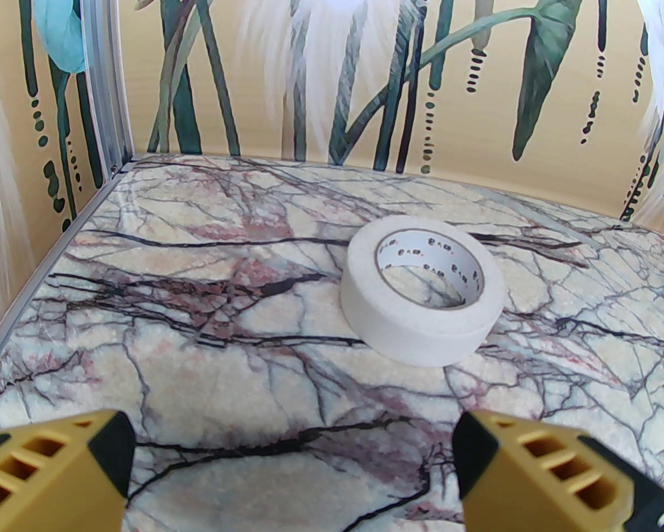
* **the point at (x=294, y=150) range from camera:** 436 mm
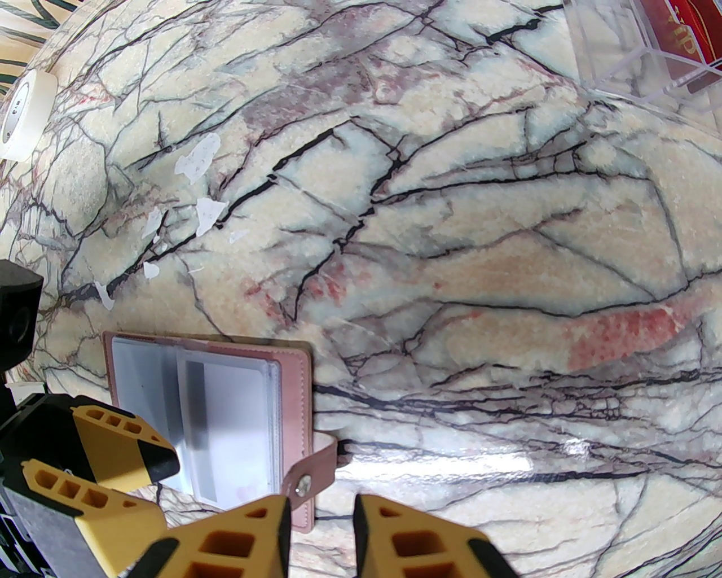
* **the point at (x=527, y=271) range from camera:** 137 mm
